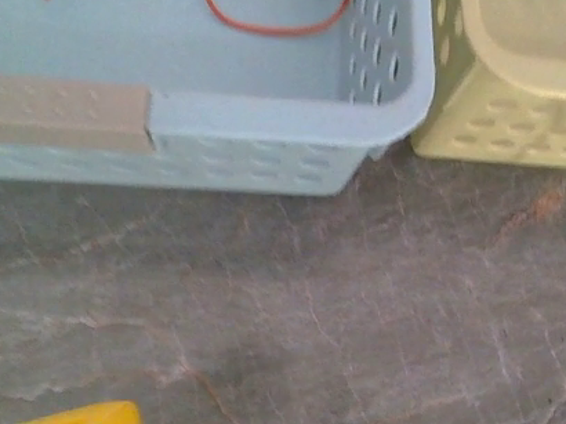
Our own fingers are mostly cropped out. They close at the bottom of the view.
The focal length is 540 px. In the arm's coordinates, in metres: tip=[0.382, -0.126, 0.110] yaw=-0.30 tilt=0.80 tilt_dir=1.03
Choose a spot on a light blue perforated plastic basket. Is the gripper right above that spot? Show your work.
Light blue perforated plastic basket: at (225, 104)
Where the gripper would land: (292, 405)
Error right in the picture ≈ -0.027 m
Error up in the picture ≈ 0.063 m
Picture right, in the arm's axes = (cos(yaw), sin(yaw)) = (cos(-0.30), sin(-0.30)) = (0.955, -0.296)
Picture up, in the arm's axes = (-sin(yaw), cos(yaw)) = (0.296, 0.955)
Move = error right × picture right + error up × picture up = -0.027 × (0.955, -0.296) + 0.063 × (0.296, 0.955) = (-0.007, 0.068) m
Target = tip + move = (0.382, -0.126) + (-0.007, 0.068) = (0.375, -0.058) m
Length of the move = √((-0.007)² + 0.068²) = 0.068 m
Lined up (within 0.02 m)? 0.068 ≥ 0.02, so no
